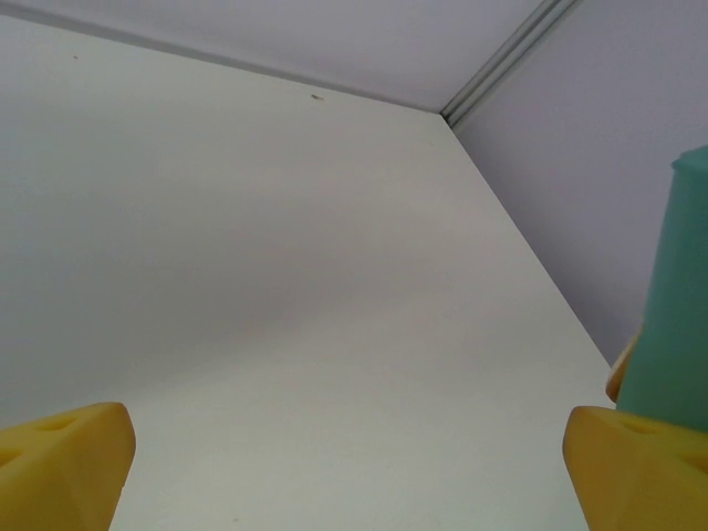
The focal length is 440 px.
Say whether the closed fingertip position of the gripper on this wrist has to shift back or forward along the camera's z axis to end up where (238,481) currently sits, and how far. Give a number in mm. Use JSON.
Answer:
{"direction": "forward", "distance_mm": 162}

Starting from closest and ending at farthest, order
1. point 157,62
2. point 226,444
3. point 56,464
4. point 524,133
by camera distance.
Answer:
1. point 56,464
2. point 226,444
3. point 157,62
4. point 524,133

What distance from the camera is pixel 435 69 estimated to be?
2.345 feet

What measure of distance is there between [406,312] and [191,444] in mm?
236

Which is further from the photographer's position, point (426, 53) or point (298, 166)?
point (426, 53)

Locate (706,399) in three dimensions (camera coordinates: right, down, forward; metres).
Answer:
(0.069, 0.026, 0.083)

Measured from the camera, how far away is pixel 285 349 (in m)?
0.325

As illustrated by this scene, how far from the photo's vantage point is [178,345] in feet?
0.917

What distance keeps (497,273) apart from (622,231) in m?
0.235

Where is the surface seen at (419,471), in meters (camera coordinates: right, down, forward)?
(0.054, 0.158, 0.331)

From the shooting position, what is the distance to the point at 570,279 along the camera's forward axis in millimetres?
707

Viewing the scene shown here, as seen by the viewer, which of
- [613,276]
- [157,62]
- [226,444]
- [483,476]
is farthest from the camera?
[613,276]

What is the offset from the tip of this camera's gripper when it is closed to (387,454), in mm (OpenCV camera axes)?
(26, 107, 231)

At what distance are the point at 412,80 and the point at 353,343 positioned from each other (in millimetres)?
518

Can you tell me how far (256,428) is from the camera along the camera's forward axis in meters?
0.279

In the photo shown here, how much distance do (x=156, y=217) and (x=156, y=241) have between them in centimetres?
2.3

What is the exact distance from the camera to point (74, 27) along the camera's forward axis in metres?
0.400

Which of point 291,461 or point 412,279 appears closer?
point 291,461

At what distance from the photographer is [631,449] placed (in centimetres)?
7.4

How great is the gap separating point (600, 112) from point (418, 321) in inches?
19.06

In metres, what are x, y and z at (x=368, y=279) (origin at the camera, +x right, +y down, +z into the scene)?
(0.018, 0.013, 0.422)

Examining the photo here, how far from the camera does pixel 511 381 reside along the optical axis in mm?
462

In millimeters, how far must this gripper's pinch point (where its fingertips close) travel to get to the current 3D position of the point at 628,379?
61

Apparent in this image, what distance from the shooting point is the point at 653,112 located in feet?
1.994

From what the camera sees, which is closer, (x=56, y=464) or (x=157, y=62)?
(x=56, y=464)

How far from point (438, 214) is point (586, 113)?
0.319 metres

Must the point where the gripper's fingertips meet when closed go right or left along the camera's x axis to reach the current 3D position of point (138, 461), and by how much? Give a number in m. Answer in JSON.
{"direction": "left", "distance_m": 0.116}
